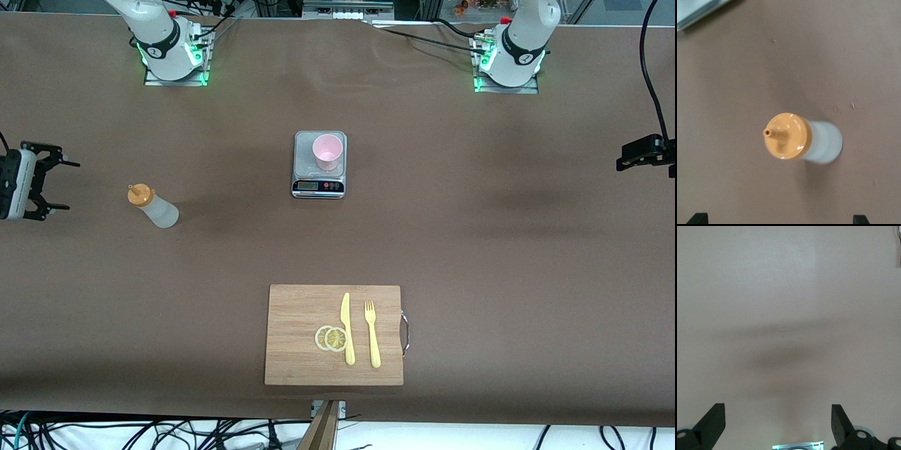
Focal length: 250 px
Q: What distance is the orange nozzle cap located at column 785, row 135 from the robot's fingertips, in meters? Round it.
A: 0.13
